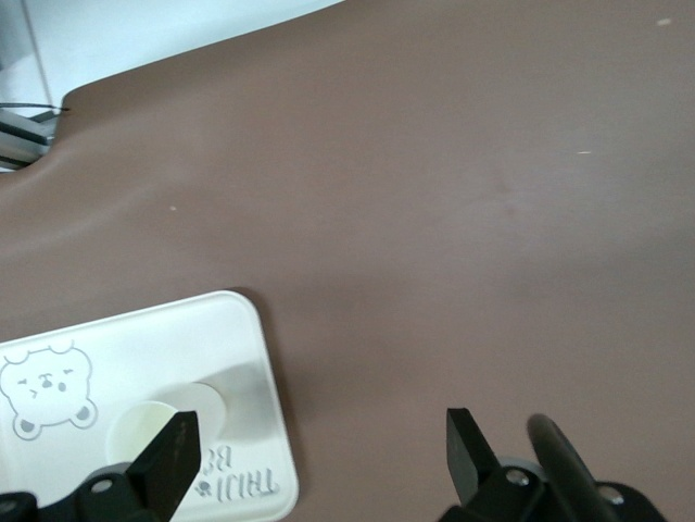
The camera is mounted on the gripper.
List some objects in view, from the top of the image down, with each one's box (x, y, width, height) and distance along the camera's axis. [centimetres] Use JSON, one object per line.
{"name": "white plastic tray", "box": [0, 291, 299, 231], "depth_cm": 42.5}
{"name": "white cup", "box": [105, 383, 121, 81], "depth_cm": 38.7}

